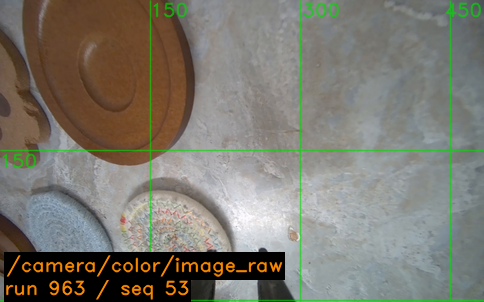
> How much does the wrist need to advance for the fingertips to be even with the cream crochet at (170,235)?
43 mm
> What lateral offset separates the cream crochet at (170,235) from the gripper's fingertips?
51 mm left
